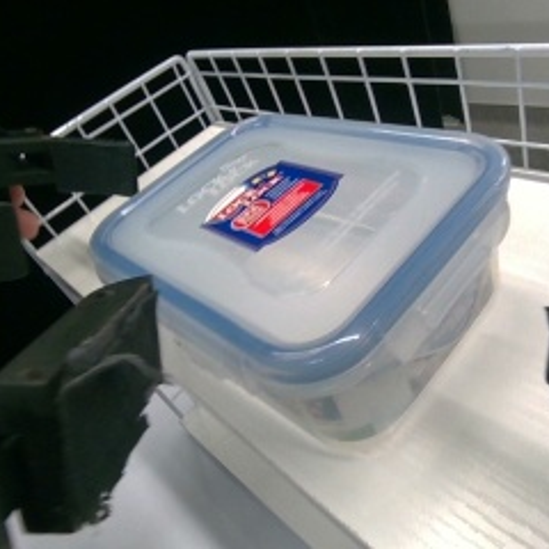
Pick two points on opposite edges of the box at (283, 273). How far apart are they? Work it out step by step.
Actual span ≈ 13.0 cm
Endpoints: (93, 250), (488, 298)
Apparent span = √((488 - 93)² + (298 - 250)²) = 398 px
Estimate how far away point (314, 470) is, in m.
0.137
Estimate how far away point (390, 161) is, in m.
0.153
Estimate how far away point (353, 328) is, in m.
0.110
